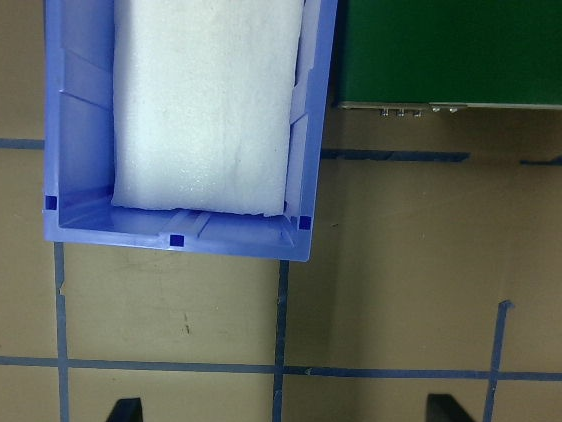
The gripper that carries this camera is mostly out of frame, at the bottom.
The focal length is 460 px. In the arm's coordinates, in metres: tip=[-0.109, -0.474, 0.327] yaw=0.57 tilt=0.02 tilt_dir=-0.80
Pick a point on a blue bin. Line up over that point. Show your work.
Blue bin: pixel (80, 215)
Where the gripper would land: (257, 252)
Error right in the image ≈ -0.148 m
Error up in the image ≈ 0.051 m
Image right, in the arm's axes = (cos(yaw), sin(yaw)) = (cos(0.57), sin(0.57)) = (0.842, 0.540)
Image up, in the arm's axes = (-sin(yaw), cos(yaw)) = (-0.540, 0.842)
Move = error right × image right + error up × image up = -0.148 × (0.842, 0.540) + 0.051 × (-0.540, 0.842) = (-0.152, -0.037) m
New position = tip + move = (-0.109, -0.474) + (-0.152, -0.037) = (-0.261, -0.511) m
Distance to move = √((-0.152)² + (-0.037)²) = 0.156 m
Lined up before the move (within 0.02 m)? 0.156 ≥ 0.02, so no
